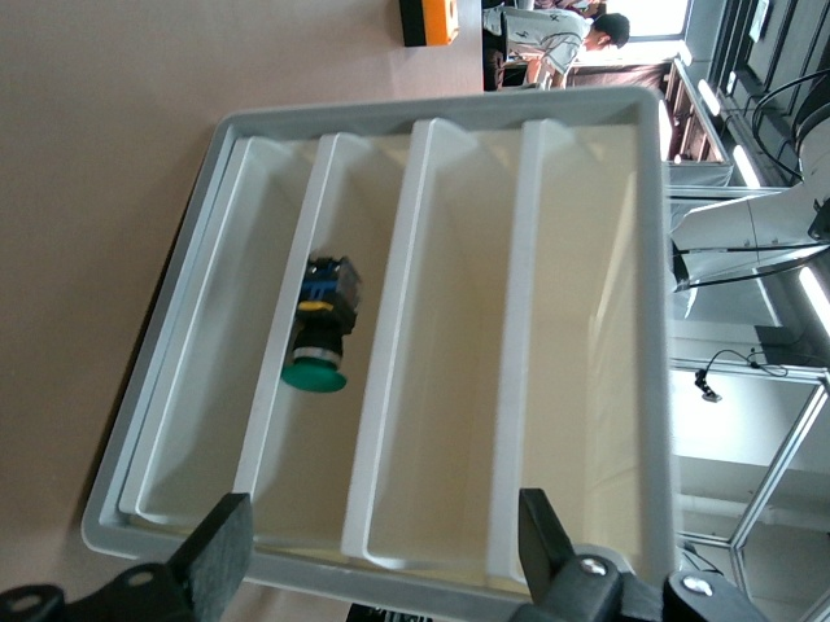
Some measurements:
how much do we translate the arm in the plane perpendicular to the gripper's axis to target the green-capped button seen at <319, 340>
left 47 mm, up 38 mm
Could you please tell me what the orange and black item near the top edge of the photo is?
It looks like a small box-shaped object in orange and black, though its exact purpose isn't clear.
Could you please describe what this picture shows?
A gripper is held over a grey and white tray with four compartments, one of which holds a black push button with a green cap, while a robot arm, metal framing and a seated person appear in the background.
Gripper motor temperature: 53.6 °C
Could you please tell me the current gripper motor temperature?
53.6 °C
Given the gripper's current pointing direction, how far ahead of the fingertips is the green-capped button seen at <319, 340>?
around 129 mm
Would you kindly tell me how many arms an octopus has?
Eight arms
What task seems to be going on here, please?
The robot seems to be picking parts from, or sorting them into, a divided tray.
